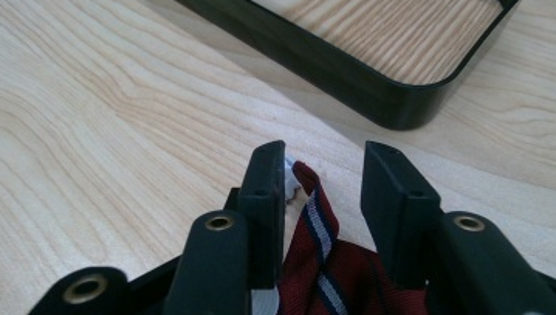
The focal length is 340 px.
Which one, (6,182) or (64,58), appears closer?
(6,182)

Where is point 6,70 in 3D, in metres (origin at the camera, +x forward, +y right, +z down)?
(0.194, -0.150, -0.048)

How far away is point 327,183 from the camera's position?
0.138 meters

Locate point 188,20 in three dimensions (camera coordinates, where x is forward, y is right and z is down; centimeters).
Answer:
(19.7, -5.1, -7.9)

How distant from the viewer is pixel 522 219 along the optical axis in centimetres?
12.1

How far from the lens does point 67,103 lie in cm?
17.7

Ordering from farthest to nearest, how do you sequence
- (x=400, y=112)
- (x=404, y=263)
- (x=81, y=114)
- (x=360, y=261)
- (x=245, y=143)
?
(x=81, y=114) → (x=245, y=143) → (x=400, y=112) → (x=360, y=261) → (x=404, y=263)

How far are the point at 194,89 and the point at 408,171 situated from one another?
121 mm

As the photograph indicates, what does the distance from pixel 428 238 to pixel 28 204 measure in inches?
6.37

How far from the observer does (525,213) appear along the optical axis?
12.2cm

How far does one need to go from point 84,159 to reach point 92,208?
0.027 m

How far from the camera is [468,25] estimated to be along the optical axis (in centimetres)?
15.8

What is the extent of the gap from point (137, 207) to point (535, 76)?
0.189 meters

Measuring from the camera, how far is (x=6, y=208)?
5.97 inches

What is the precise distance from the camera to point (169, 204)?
0.469 ft

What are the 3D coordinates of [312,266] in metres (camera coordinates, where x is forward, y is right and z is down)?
(0.099, 0.010, 0.032)

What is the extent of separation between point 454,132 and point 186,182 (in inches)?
4.63

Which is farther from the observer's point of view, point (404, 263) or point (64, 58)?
point (64, 58)

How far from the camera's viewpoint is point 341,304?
0.094 metres

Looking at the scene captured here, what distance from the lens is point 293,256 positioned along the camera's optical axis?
0.336ft

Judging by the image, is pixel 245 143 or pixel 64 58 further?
pixel 64 58

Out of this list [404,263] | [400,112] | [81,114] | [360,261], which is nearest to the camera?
[404,263]

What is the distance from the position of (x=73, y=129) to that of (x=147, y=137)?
0.129 feet
